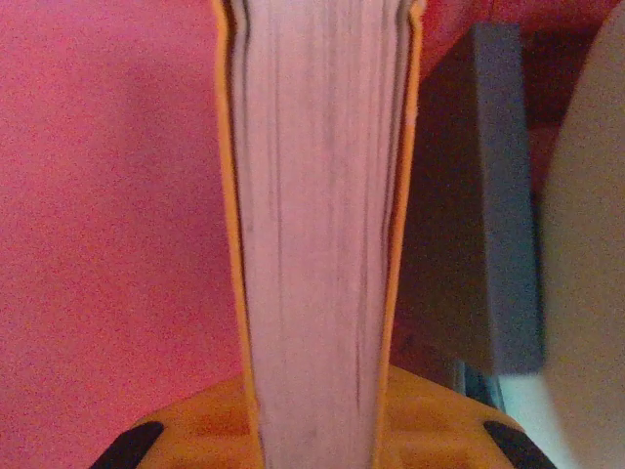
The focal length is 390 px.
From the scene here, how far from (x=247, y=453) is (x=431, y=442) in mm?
27

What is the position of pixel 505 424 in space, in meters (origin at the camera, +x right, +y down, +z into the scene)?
(0.031, 0.029, 0.060)

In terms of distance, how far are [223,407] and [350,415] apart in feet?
0.09

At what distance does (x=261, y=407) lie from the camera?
0.05m

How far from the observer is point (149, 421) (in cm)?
6.4

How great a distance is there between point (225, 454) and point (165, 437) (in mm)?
10

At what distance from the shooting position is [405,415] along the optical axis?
0.223 ft

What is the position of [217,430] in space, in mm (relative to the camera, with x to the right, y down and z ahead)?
(-17, 34, 68)

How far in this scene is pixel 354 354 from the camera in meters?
0.05

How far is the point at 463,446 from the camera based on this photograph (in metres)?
0.06

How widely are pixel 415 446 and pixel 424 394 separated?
0.050ft

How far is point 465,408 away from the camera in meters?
0.07

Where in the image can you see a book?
[312,194]

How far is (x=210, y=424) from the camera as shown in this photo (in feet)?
0.23

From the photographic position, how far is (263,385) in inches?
2.09
